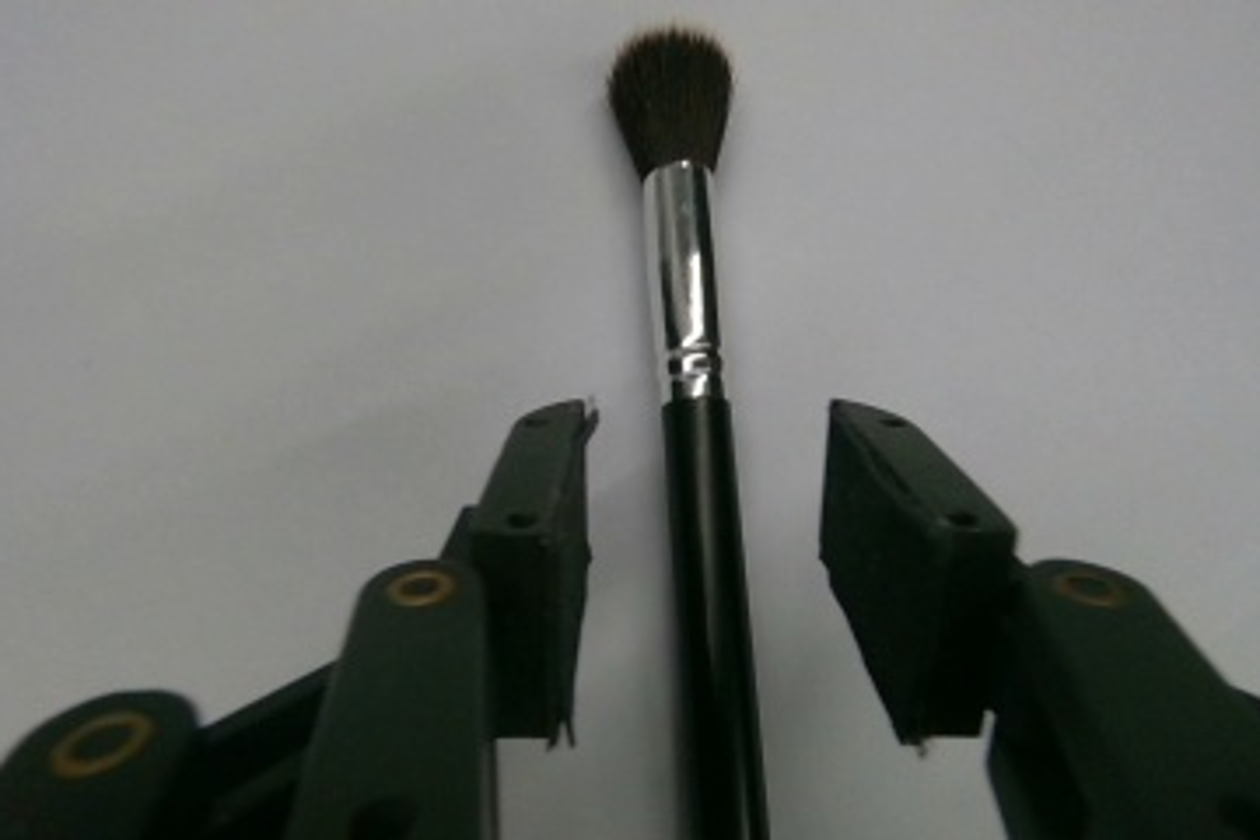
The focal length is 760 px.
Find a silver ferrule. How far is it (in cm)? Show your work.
Location: (680, 183)
Edge pixels: (648, 282), (711, 278)
Span in the image = sqrt((711 - 648)^2 + (282 - 278)^2) = 63 px
True span: about 1.1 cm
Depth = focal length * true span / span in the image = 760 * 1.1 / 63 = 13.3 cm
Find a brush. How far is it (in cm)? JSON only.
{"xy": [670, 82], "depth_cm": 14.8}
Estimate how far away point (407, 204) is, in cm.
15.1
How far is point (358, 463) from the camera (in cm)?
13.3
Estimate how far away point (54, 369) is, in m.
0.135
